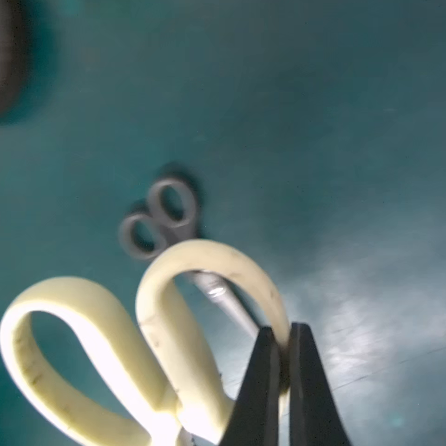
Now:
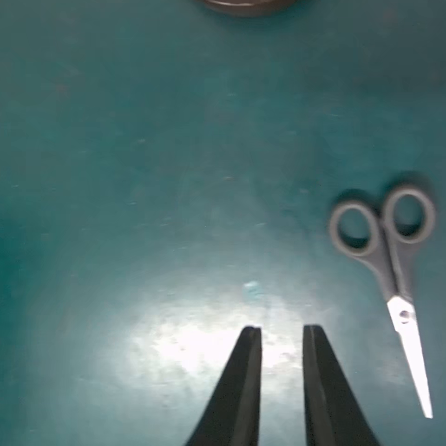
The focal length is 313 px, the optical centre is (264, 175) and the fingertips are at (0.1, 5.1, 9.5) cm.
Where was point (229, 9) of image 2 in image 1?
out of view
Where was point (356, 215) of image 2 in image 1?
[139, 224]
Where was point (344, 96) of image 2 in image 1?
[92, 136]
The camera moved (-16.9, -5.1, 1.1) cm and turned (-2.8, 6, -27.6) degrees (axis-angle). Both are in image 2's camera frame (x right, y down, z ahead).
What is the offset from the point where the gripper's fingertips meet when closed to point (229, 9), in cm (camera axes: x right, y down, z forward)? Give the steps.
In image 1: out of view, so can't triangulate
Depth by eye: about 19.3 cm
Right of the camera: about -2.2 cm
Down from the camera: about -9.5 cm
Offset = (right, down, depth) - fingertips = (-2.2, -9.5, 19.3) - (0.1, 5.1, 9.5) = (-2.3, -14.6, 9.8) cm
Would the fingertips close on that exact spot? no
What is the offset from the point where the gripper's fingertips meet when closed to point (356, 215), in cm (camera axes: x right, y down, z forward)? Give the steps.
In image 1: (139, 224)
Lens distortion: small
Corrected for the turn = (139, 224) rotated by (2.8, -6, 27.6) degrees = (95, 137)
Disparity in x = 95 - 356 = -261 px
Pixels from centre = 95 - 264 = -169 px
Depth = (focal length * move right - pixels from centre * move ahead) / disparity = (313 * (-16.9) - (-169) * 1.1) / (-261) = (-5289.7 - (-185.9)) / (-261) = -5103.8 / (-261) = 19.6 cm
Right of the camera: about 5.7 cm
Down from the camera: about 2.3 cm
Offset = (right, down, depth) - fingertips = (5.7, 2.3, 19.6) - (0.1, 5.1, 9.5) = (5.6, -2.8, 10.1) cm
Would the fingertips close on that exact spot? no
